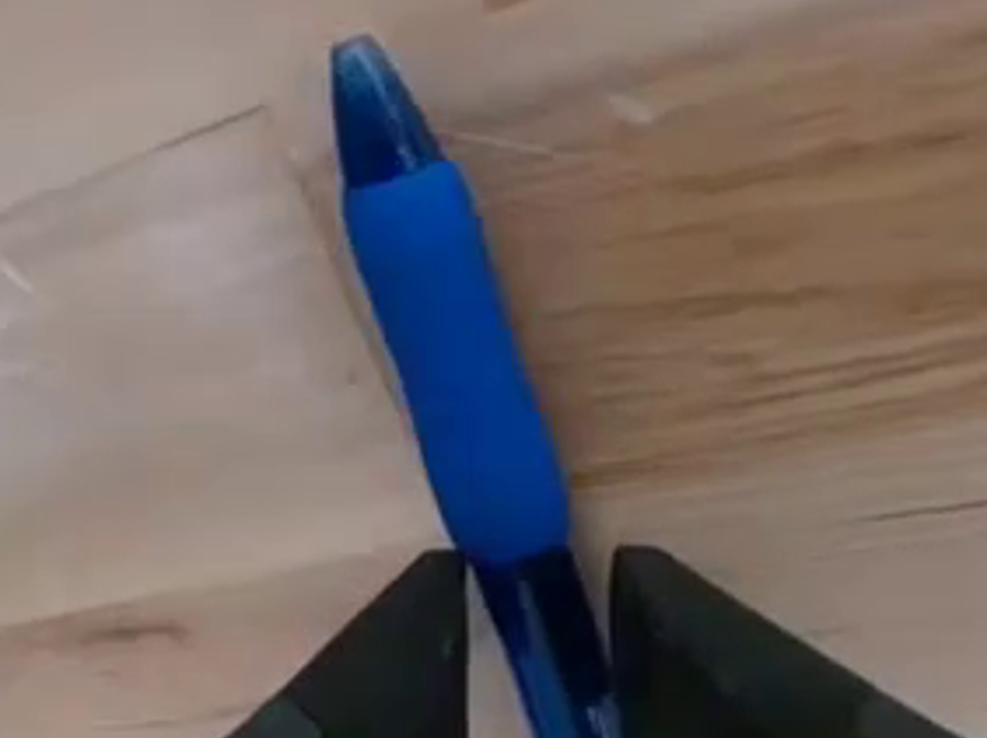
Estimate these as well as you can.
- Sanity check: how long is the solid blue grip sleeve really? A rough figure will do.
- around 0.03 meters
